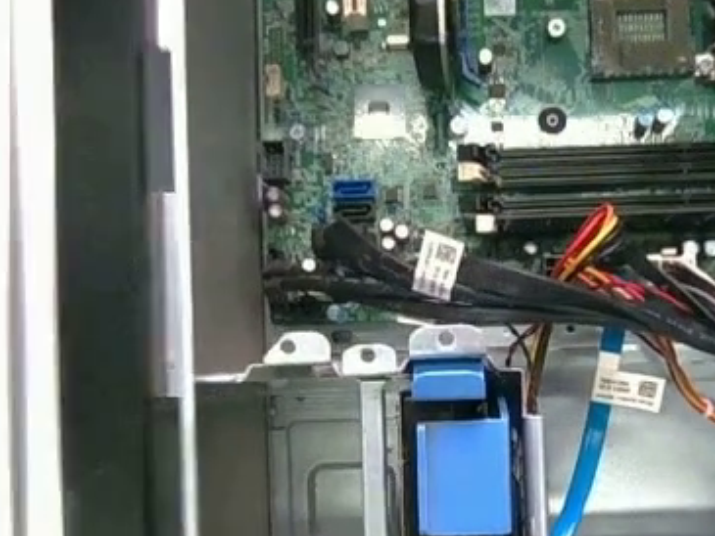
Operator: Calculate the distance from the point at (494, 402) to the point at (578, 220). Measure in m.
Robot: About 0.133 m
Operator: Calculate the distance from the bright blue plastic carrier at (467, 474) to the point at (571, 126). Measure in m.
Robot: About 0.191 m
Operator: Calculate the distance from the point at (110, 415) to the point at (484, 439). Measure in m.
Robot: About 0.081 m
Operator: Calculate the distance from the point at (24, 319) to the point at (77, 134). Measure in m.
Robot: About 0.210 m
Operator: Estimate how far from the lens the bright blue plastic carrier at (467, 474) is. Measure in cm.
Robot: About 17.2 cm
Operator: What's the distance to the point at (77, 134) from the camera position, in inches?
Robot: About 6.9 in
